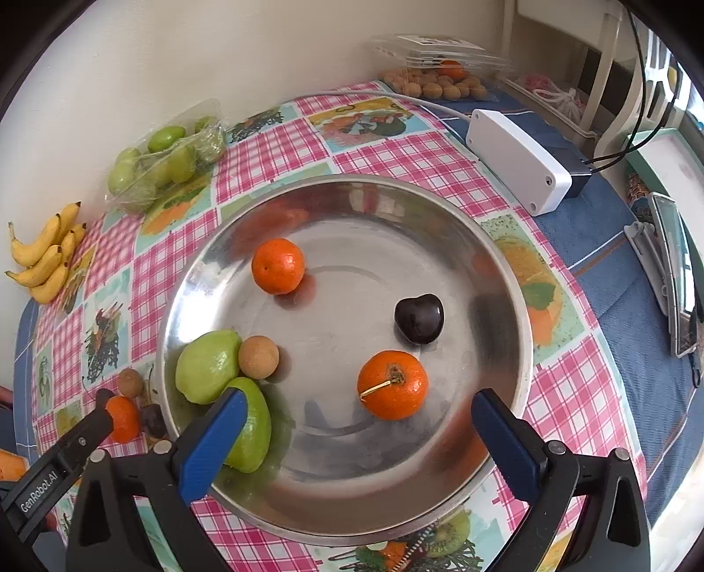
In this image, the depth of the spot at pixel [349, 499] is roughly 0.13 metres.
In this image, the depth of the spot at pixel [325, 399] is roughly 0.16 metres.
In this image, the depth of the spot at pixel [356, 501] is roughly 0.13 metres.
In this image, the depth of the spot at pixel [342, 364] is roughly 0.17 metres.
